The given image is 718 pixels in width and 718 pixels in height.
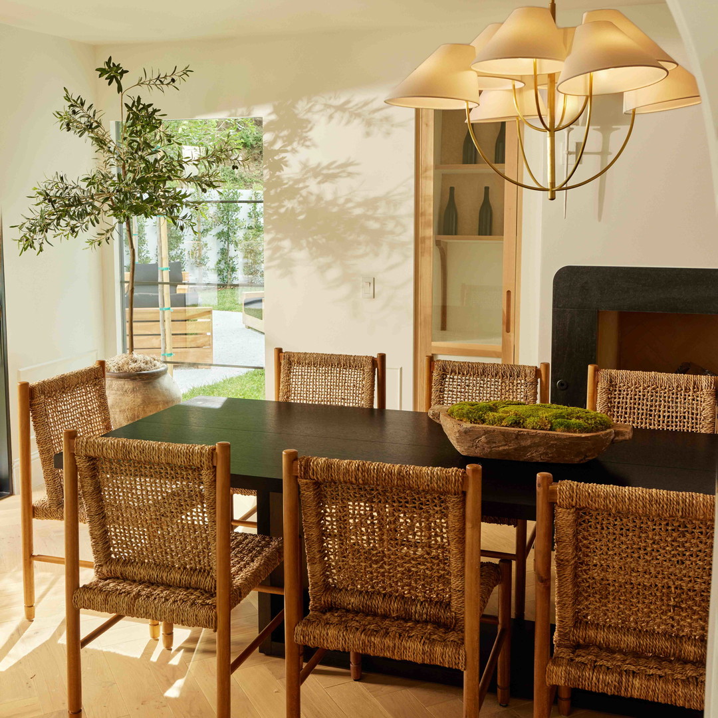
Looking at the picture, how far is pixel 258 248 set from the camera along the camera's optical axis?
517cm

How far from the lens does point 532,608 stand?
320cm

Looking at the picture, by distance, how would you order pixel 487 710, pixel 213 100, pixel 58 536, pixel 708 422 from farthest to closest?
pixel 213 100
pixel 58 536
pixel 708 422
pixel 487 710

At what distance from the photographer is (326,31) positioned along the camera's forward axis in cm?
463

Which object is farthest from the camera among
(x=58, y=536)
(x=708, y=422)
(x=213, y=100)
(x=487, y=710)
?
(x=213, y=100)

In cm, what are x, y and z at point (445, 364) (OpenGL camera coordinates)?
(35, -2, -333)

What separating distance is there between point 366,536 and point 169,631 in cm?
127

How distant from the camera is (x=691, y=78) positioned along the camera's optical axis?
2.33 metres

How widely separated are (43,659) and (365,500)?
159cm

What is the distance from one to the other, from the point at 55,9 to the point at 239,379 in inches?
95.1

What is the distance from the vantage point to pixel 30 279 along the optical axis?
183 inches

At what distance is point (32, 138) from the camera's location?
4.61 meters

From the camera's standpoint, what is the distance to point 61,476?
3.01 metres

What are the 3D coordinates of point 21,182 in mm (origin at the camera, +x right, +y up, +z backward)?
(-1889, 988, -4547)

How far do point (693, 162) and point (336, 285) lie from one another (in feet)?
6.75

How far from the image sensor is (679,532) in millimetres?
1738

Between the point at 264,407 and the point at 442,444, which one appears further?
the point at 264,407

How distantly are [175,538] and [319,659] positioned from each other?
0.54 m

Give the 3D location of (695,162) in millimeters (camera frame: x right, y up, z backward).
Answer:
(1654, 965, -3988)

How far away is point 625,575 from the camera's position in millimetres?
1804

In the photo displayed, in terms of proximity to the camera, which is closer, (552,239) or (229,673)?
(229,673)

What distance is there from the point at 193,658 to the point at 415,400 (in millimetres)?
2348

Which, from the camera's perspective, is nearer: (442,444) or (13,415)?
(442,444)
